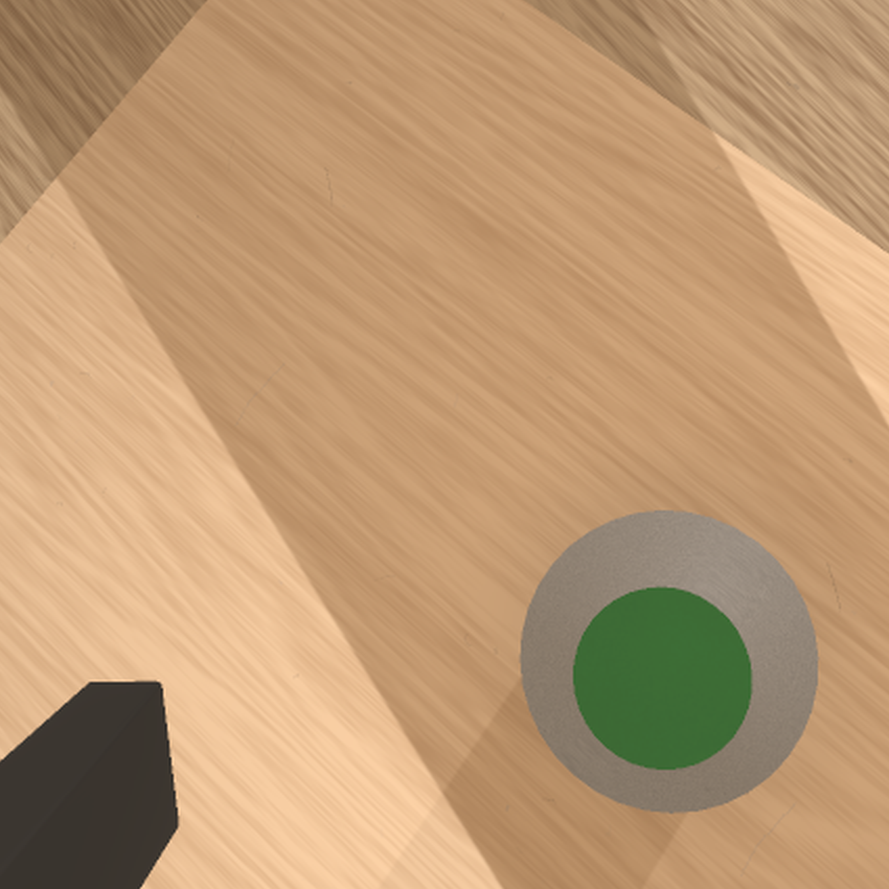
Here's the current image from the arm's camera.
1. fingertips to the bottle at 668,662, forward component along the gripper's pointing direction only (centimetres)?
5.9 centimetres
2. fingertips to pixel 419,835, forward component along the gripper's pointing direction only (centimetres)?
16.5 centimetres
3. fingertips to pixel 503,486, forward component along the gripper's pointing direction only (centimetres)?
20.3 centimetres
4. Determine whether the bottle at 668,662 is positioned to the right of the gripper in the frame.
yes
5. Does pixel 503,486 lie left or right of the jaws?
left
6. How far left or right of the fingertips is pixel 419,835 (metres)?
0.042 metres left
